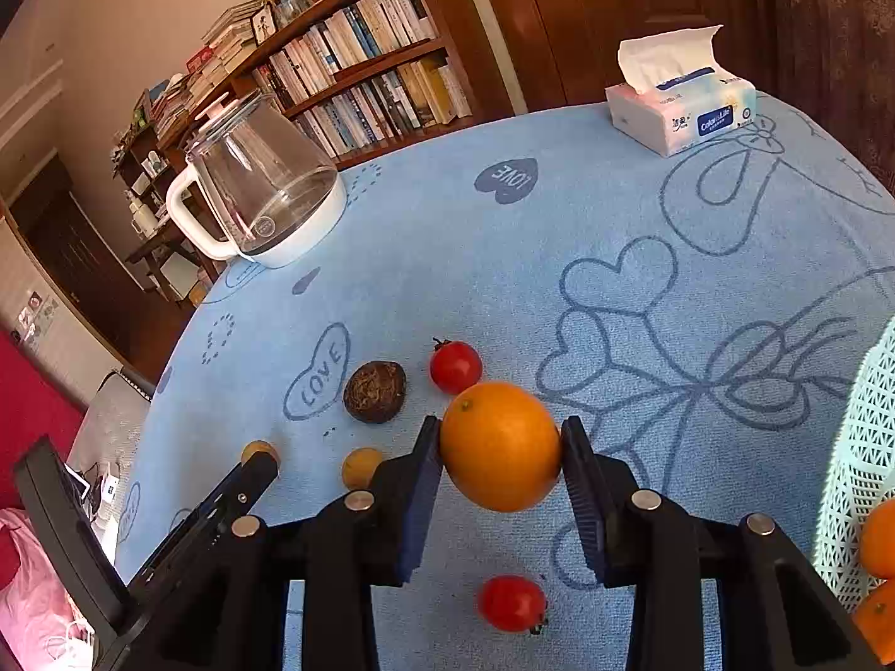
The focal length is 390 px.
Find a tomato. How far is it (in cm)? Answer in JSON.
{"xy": [456, 365], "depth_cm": 20.7}
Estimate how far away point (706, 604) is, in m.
0.113
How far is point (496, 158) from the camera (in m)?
0.371
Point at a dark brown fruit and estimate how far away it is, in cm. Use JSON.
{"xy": [375, 391], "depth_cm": 21.4}
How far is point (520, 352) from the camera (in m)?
0.222
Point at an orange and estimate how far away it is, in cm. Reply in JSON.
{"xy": [497, 434], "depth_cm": 10.1}
